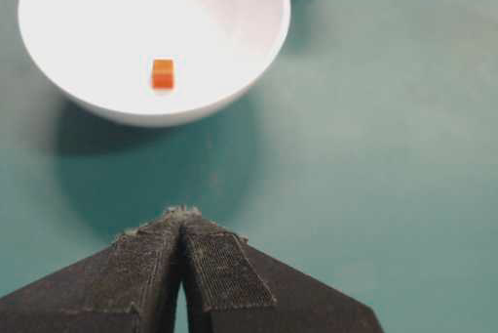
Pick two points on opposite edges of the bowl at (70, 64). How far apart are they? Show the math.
Physical size ≈ 13.1 cm
Edge pixels: (27, 51), (279, 51)
Apparent size = 279 - 27 = 252 px
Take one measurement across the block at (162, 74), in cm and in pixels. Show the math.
Physical size ≈ 1.9 cm
Edge pixels: (162, 59), (162, 90)
Apparent size = 90 - 59 = 31 px
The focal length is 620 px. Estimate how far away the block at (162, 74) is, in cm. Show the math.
Distance from the camera = focal length * physical size / apparent size = 620 * 1.9 / 31 = 38.0 cm
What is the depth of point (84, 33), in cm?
39.0
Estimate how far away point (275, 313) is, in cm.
8.1
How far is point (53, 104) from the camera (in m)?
0.40
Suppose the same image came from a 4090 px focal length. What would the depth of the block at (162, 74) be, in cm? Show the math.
Distance from the camera = focal length * physical size / apparent size = 4090 * 1.9 / 31 = 250.7 cm
